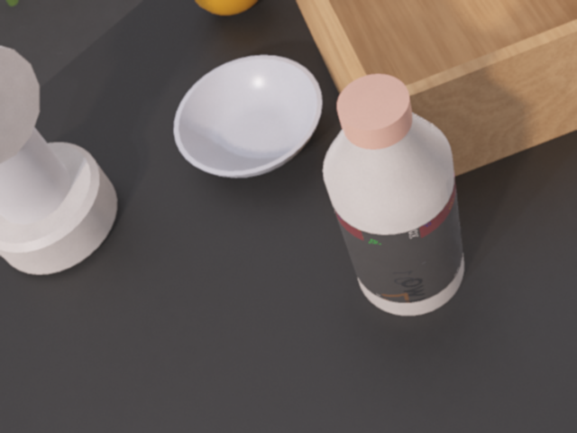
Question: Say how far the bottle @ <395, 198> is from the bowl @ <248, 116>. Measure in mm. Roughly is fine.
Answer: 206

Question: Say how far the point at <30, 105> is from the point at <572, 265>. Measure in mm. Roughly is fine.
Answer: 300

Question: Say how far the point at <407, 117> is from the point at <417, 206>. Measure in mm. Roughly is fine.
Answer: 42

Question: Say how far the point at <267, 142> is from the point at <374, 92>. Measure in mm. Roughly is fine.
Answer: 188

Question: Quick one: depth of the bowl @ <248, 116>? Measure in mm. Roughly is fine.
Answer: 530

